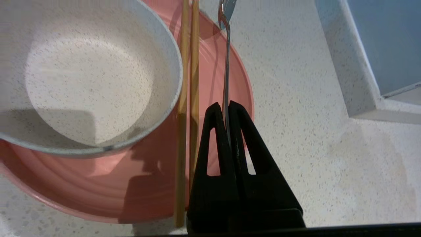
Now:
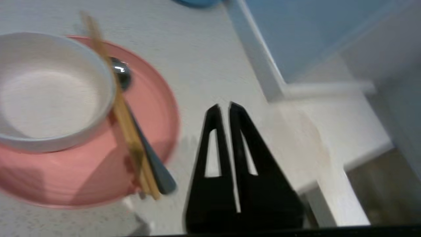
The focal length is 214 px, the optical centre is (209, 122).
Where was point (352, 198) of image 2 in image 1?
out of view
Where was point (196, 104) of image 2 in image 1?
[269, 103]
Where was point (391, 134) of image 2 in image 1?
out of view
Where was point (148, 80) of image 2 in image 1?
[221, 63]
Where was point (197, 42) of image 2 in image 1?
[277, 28]
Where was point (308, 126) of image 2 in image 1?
[391, 154]
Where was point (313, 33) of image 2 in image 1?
out of view
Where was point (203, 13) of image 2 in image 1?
out of view
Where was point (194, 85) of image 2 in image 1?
[269, 79]
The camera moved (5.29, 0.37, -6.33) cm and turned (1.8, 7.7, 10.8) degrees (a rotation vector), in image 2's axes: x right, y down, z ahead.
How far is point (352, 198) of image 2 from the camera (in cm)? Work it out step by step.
In image 1: out of view, so can't triangulate
Estimated depth ~ 44.2 cm
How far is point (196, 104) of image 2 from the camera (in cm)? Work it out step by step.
In image 1: (269, 103)
Lens distortion: small
Without the rotation = (269, 103) rotated by (-1.8, -7.7, -10.8) degrees = (235, 102)
Shift in x = 235 - 196 = 39 px
Pixels from centre = 235 - 209 = 26 px
Depth = (focal length * move right - pixels from centre * move ahead) / shift = (214 * 5.29 - 26 * (-6.33)) / 39 = (1132.06 - (-164.58)) / 39 = 1296.64 / 39 = 33.2 cm
